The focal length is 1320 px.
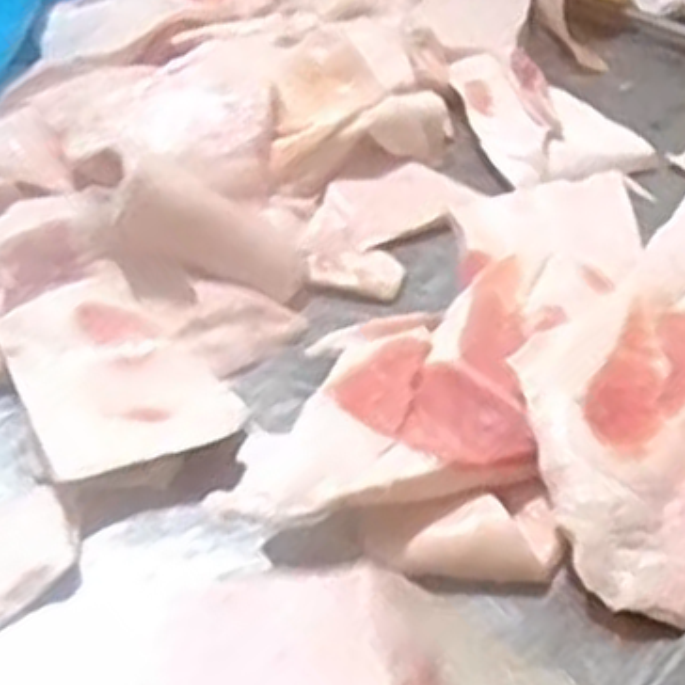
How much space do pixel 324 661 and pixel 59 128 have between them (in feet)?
1.365

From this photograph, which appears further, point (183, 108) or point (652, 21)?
point (652, 21)

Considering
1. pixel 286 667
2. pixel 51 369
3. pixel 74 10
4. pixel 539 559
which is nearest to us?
pixel 286 667

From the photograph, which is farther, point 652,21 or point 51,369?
point 652,21

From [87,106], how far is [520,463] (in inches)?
14.86

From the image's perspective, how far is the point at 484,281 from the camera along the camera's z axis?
2.432ft

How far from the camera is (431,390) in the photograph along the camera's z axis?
2.198 feet

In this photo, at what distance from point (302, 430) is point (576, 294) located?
0.197 m

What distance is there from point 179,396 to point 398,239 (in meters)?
0.198

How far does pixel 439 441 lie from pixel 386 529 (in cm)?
5.0

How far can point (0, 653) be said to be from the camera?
0.631m

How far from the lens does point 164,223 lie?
749 millimetres

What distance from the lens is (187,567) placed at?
65.9 cm

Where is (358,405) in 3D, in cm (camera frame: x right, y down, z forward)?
(0.8, 3.1, 64.9)

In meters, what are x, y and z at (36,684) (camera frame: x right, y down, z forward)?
(-0.140, 0.157, 0.622)

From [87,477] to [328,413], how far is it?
0.126 meters

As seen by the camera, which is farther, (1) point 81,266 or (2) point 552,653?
(1) point 81,266

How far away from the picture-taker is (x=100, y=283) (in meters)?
0.758

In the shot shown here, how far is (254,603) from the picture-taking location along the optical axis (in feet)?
1.965

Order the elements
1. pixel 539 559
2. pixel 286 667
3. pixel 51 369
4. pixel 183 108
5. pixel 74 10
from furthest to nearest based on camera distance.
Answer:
pixel 74 10, pixel 183 108, pixel 51 369, pixel 539 559, pixel 286 667

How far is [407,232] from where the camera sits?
826 mm

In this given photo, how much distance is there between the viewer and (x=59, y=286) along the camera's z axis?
0.760 metres

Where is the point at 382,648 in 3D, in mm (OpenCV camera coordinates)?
(17, 130, 567)
